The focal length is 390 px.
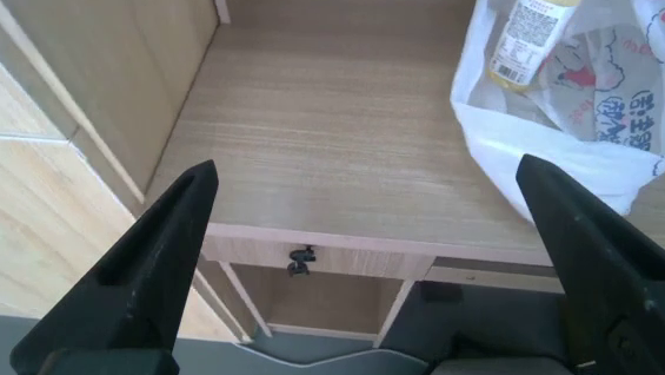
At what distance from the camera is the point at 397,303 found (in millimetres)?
655

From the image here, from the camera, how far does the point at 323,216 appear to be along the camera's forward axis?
1.281 feet

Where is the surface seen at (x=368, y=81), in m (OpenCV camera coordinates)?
(0.048, -0.137, 0.503)

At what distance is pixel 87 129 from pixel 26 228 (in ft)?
0.723

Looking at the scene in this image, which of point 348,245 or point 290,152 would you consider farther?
point 290,152

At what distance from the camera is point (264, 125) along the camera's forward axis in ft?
1.493

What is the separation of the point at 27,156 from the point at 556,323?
1.167 metres

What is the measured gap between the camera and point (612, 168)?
1.129ft

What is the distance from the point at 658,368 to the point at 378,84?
46.0cm

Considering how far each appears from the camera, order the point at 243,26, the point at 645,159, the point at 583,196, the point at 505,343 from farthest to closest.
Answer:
the point at 505,343 > the point at 243,26 > the point at 645,159 > the point at 583,196

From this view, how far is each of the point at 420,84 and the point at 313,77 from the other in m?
0.141

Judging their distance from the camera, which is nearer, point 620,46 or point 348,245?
point 348,245

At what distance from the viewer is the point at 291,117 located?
0.464 metres

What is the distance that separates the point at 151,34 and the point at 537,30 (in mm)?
414

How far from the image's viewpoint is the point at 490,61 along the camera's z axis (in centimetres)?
49.0

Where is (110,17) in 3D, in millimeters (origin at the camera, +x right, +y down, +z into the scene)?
(-189, -145, 324)

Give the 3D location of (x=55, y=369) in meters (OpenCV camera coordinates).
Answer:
(-0.046, 0.030, 0.063)

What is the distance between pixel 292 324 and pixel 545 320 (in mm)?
672

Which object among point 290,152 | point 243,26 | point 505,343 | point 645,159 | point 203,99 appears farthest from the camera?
point 505,343

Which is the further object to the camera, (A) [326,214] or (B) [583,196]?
(A) [326,214]

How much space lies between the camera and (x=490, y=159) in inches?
14.98

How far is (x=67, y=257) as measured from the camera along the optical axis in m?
0.509

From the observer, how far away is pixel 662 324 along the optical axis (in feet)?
0.234
